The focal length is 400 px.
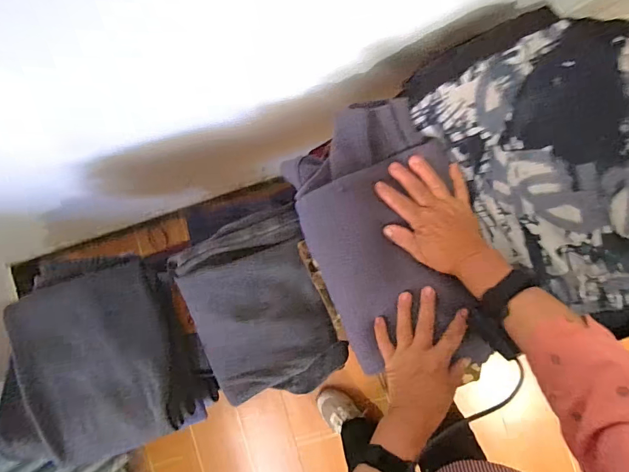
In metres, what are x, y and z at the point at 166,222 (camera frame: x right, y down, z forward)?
(-0.435, -0.043, 1.247)

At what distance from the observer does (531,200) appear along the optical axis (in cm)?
44.9

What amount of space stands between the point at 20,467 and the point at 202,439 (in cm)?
46.1

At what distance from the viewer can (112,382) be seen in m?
0.597

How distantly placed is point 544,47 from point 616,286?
0.982 ft

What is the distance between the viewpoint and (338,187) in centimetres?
52.8

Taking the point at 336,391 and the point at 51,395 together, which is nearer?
the point at 51,395

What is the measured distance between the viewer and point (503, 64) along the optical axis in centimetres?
45.4

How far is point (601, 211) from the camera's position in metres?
0.416

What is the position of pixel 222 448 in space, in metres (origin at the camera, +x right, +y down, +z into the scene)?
(-0.271, 0.638, 1.268)

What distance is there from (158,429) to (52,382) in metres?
0.159

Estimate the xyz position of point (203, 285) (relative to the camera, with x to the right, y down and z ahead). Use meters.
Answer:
(-0.151, 0.067, 0.575)

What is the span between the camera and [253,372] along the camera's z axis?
0.599 meters

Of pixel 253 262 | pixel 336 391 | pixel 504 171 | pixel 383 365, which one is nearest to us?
pixel 504 171

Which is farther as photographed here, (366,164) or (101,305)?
(101,305)

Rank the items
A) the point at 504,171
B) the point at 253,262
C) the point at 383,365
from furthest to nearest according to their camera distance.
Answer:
1. the point at 253,262
2. the point at 383,365
3. the point at 504,171

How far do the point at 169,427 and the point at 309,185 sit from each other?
396 mm

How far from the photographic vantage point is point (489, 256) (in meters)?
0.471

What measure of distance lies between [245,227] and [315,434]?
92.5cm

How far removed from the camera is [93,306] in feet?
2.018

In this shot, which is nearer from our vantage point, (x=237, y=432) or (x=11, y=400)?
(x=11, y=400)

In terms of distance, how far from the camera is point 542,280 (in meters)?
0.476

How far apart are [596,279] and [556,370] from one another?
17.9 cm
